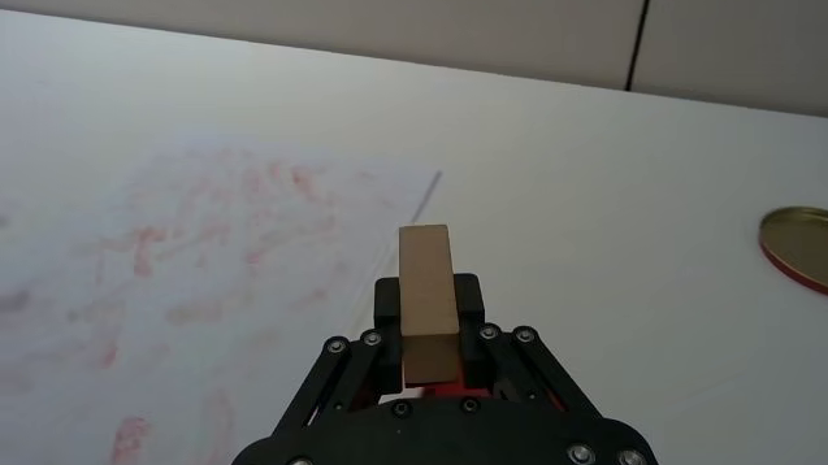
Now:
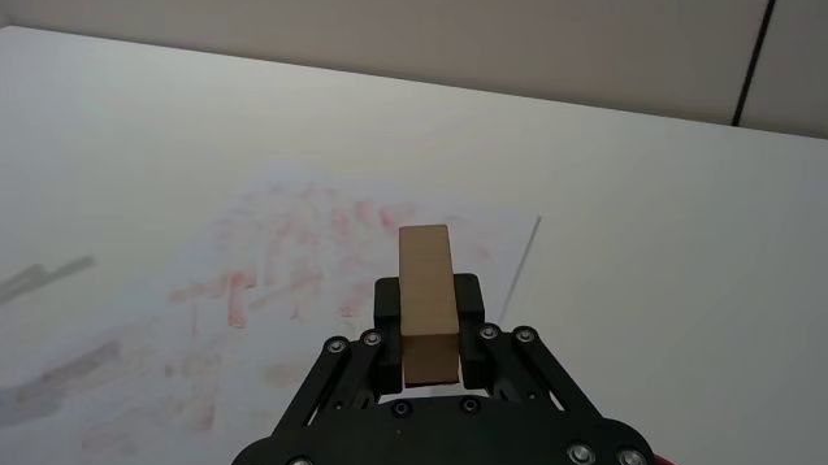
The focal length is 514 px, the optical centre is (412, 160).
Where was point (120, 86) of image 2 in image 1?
[34, 59]
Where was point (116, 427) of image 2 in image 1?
[13, 369]
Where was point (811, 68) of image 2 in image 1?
[685, 37]
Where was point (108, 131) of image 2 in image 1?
[19, 102]
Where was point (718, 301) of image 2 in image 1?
[590, 238]
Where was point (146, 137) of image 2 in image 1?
[60, 107]
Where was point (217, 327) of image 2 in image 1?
[123, 277]
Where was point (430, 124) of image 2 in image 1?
[347, 92]
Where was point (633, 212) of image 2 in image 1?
[526, 166]
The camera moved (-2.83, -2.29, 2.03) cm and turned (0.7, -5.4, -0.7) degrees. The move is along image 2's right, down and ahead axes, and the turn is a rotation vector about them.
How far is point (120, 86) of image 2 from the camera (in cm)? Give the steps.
In image 1: (34, 59)
Lens distortion: small
Without the rotation = (34, 59) rotated by (-0.7, 5.4, 0.7) degrees = (106, 67)
Parallax in y = 67 - 86 = -19 px
Pixels from centre = 67 - 160 = -93 px
Depth = (focal length * move down - pixels from centre * move ahead) / parallax = (514 * (-2.29) - (-93) * 2.03) / (-19) = (-1177.06 - (-188.79)) / (-19) = -988.27 / (-19) = 52.0 cm
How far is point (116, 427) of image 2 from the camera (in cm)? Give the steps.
In image 1: (13, 369)
Lens distortion: small
Without the rotation = (13, 369) rotated by (-0.7, 5.4, 0.7) degrees = (82, 358)
Parallax in y = 358 - 427 = -69 px
Pixels from centre = 358 - 160 = 198 px
Depth = (focal length * move down - pixels from centre * move ahead) / parallax = (514 * (-2.29) - 198 * 2.03) / (-69) = (-1177.06 - 401.94) / (-69) = -1579 / (-69) = 22.9 cm
